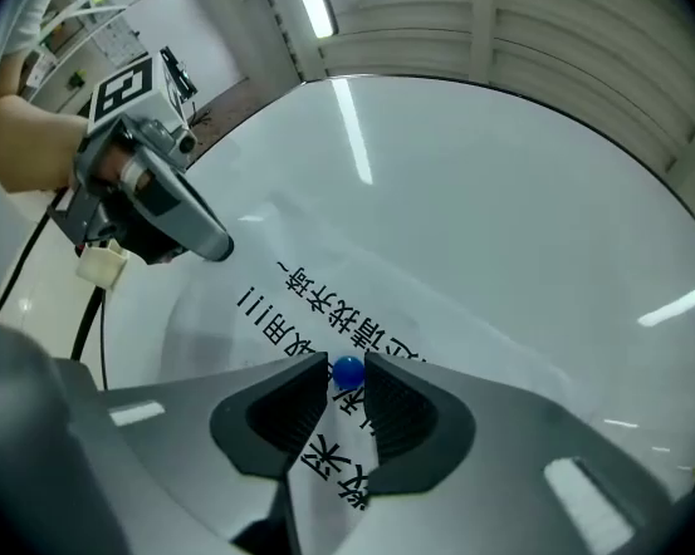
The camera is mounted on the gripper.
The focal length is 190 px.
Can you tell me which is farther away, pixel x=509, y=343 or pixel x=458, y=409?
pixel x=509, y=343
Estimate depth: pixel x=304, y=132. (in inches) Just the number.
9.0
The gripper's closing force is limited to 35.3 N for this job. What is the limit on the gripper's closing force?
The closing force is limited to 35.3 N.
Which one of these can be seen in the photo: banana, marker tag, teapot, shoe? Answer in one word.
Tag
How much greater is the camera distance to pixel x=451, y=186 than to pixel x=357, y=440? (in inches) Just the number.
1.4
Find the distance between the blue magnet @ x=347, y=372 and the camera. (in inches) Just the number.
4.4
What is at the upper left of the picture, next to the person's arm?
It is a handheld gripper device with a black-and-white square marker on it.
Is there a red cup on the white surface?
No, there isn't one.
